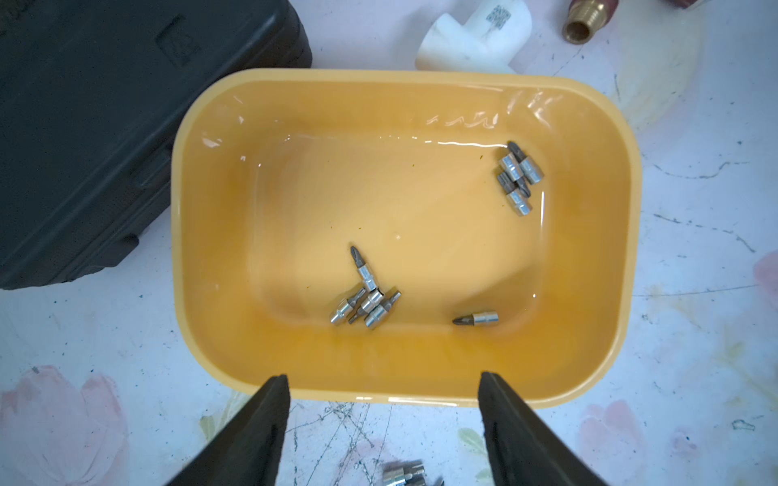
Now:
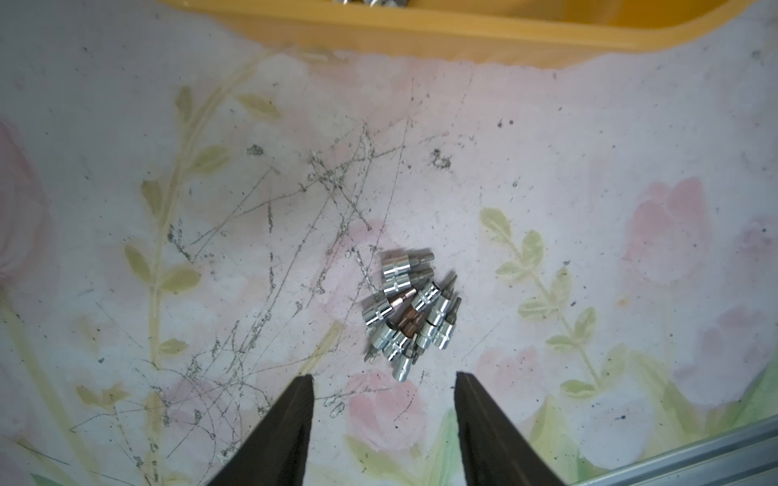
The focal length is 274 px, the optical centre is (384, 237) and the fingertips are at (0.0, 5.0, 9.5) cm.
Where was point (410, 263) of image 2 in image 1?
[405, 477]
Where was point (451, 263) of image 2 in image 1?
[438, 471]
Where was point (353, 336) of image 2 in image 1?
out of view
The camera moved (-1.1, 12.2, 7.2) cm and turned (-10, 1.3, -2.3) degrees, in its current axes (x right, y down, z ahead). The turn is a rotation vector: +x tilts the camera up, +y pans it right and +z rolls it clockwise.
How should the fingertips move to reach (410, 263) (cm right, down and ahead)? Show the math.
Same point in image 1: (405, 477)
Lens distortion: small, but non-square pixels can throw off triangulation
Depth ≈ 17.0 cm
Right of the camera = (x − centre x) × depth / focal length = (410 − 384) × 17.0 / 274 = 1.6 cm
Down from the camera = (y − centre y) × depth / focal length = (263 − 237) × 17.0 / 274 = 1.6 cm
Offset = (right, down, depth) − fingertips = (1.6, 1.6, 17.0) − (0.0, 5.0, 9.5) = (1.6, -3.4, 7.5) cm
Would closing now pinch that exact spot? no
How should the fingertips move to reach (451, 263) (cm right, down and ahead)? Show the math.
Same point in image 1: (438, 471)
Lens distortion: small, but non-square pixels can throw off triangulation
Depth ≈ 17.8 cm
Right of the camera = (x − centre x) × depth / focal length = (451 − 384) × 17.8 / 274 = 4.4 cm
Down from the camera = (y − centre y) × depth / focal length = (263 − 237) × 17.8 / 274 = 1.7 cm
Offset = (right, down, depth) − fingertips = (4.4, 1.7, 17.8) − (0.0, 5.0, 9.5) = (4.4, -3.3, 8.3) cm
Would closing now pinch that exact spot? no
